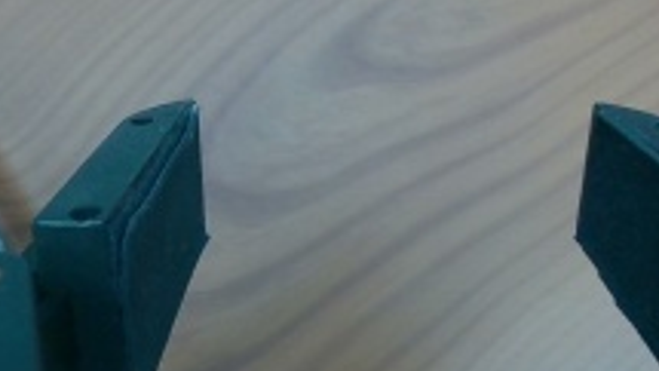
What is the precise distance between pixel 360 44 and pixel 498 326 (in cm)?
8.5

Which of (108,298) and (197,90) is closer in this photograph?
(108,298)

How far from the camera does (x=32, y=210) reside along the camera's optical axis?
0.560 ft

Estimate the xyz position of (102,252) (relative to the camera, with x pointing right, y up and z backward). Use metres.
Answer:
(-0.024, -0.007, -0.070)

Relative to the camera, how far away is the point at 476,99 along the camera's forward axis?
7.33 inches

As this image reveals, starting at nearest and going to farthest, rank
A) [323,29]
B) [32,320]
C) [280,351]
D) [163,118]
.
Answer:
1. [32,320]
2. [163,118]
3. [280,351]
4. [323,29]

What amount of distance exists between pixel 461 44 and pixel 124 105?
9.7cm

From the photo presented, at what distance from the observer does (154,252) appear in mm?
81

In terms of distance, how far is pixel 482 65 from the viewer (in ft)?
0.621

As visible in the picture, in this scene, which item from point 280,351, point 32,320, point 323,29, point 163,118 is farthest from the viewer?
point 323,29

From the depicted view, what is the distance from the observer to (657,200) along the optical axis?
8.3 cm

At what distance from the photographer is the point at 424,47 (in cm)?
19.0

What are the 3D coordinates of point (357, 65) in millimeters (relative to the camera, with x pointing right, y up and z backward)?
(8, 34, -187)

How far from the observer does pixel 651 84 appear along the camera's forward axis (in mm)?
191

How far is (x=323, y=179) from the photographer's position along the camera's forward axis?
0.584ft

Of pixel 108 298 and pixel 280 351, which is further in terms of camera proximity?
pixel 280 351

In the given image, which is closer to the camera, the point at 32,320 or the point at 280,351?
the point at 32,320

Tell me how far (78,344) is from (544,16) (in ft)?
0.545

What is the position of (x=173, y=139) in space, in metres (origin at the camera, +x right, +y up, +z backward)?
(-0.021, 0.006, -0.090)

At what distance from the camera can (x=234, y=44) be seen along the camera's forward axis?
18.7 cm

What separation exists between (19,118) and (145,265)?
121mm

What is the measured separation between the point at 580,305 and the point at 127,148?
130 mm

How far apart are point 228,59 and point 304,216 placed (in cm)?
5.0
